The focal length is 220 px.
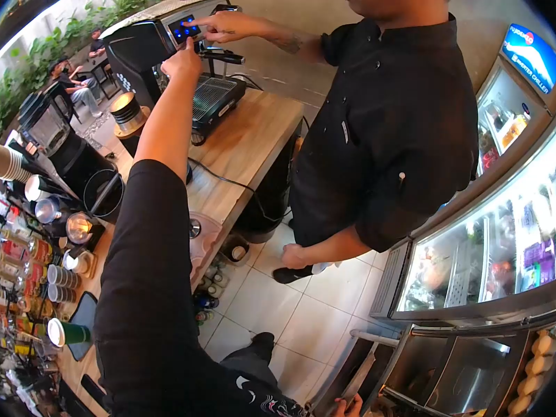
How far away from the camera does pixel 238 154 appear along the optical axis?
73.2 centimetres

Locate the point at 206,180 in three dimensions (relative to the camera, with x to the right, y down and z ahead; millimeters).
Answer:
(-237, -91, 677)

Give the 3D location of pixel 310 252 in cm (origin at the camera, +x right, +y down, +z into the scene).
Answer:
(9.4, 12.7, 60.9)

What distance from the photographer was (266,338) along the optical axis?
1.232 metres

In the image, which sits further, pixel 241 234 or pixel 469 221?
pixel 241 234

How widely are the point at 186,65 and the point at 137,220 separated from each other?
0.321 m

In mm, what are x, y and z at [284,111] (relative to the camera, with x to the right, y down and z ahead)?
(29, -406, 837)

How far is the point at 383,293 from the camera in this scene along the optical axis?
126.2 cm

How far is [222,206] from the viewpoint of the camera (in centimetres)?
64.0

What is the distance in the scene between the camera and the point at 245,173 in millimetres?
696

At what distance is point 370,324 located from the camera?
4.189ft

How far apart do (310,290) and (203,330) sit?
778 millimetres

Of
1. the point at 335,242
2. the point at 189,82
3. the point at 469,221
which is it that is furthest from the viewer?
the point at 469,221

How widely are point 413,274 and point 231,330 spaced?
1219mm

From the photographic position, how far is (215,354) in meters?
1.107

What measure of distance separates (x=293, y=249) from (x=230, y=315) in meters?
0.908

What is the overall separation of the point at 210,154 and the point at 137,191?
22.46 inches

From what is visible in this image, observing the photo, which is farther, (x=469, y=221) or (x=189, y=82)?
(x=469, y=221)

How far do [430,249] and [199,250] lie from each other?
4.221 ft

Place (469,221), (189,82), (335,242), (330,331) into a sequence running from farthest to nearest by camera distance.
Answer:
(330,331), (469,221), (335,242), (189,82)

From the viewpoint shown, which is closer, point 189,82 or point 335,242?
point 189,82

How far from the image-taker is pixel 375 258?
1.511 meters

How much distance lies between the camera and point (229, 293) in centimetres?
132.5
